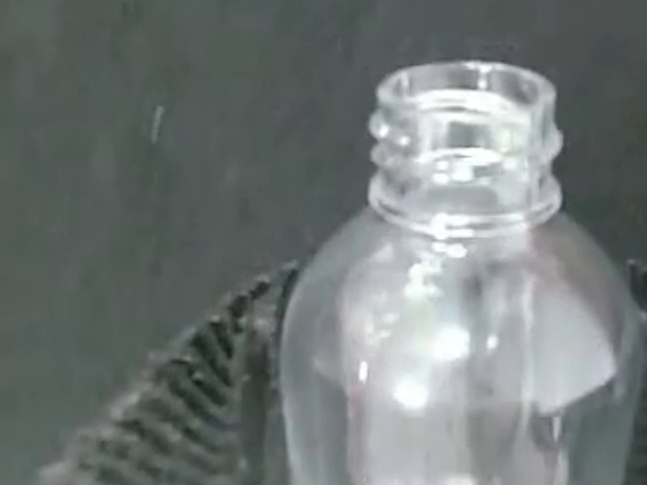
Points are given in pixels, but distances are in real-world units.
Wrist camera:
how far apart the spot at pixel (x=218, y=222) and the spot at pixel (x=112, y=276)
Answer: Around 0.8 in.
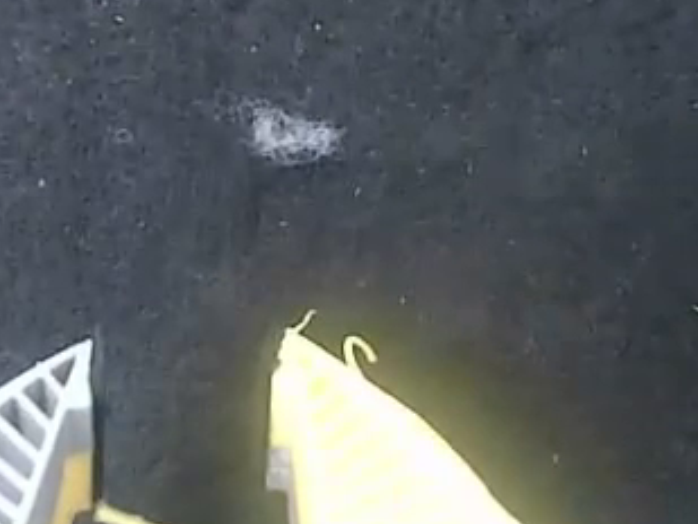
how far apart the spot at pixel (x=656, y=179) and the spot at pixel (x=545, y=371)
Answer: Around 1.3 in.
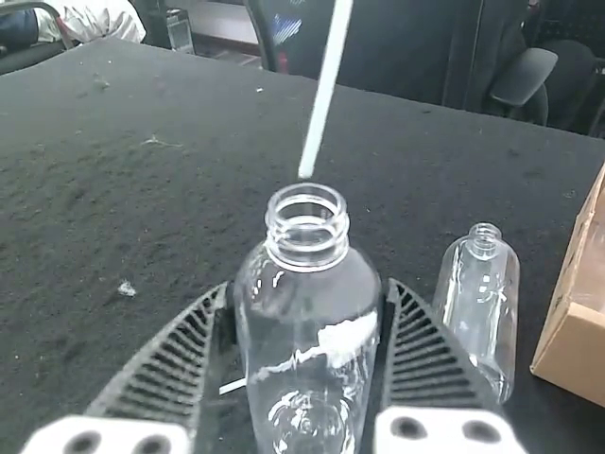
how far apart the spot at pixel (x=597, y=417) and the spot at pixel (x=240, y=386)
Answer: Around 7.3 in.
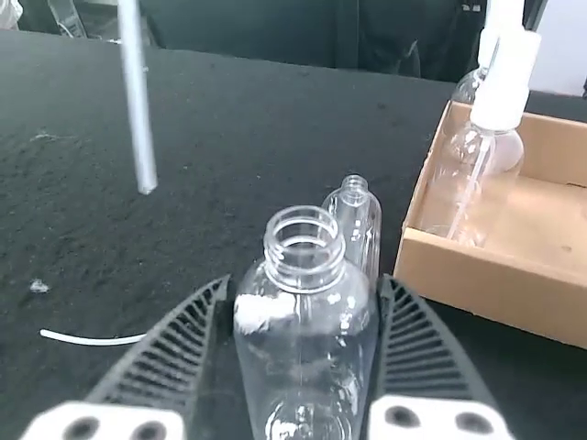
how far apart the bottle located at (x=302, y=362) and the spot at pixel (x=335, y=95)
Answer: Around 14.2 in.
